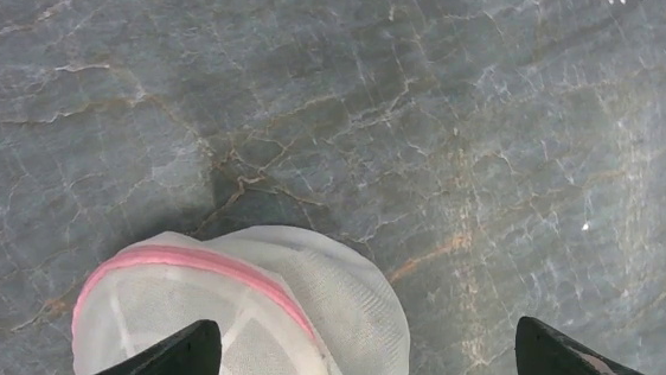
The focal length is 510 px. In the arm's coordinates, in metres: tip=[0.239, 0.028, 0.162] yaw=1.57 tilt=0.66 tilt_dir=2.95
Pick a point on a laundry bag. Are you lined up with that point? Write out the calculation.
Laundry bag: at (299, 300)
Going straight down, the gripper lands at: (328, 234)
Offset right in the picture: about -0.018 m
Offset up in the picture: about -0.021 m
Picture right, in the arm's axes = (cos(yaw), sin(yaw)) = (cos(1.57), sin(1.57)) = (0.001, 1.000)
Picture up, in the arm's axes = (-sin(yaw), cos(yaw)) = (-1.000, 0.001)
Move = offset right * picture right + offset up * picture up = -0.018 * (0.001, 1.000) + (-0.021) * (-1.000, 0.001) = (0.021, -0.018) m
Target = tip + move = (0.239, 0.028) + (0.021, -0.018) = (0.260, 0.010) m
Distance to move = sqrt(0.021^2 + (-0.018)^2) = 0.028 m
Lined up (within 0.02 m)? 0.028 >= 0.02, so no
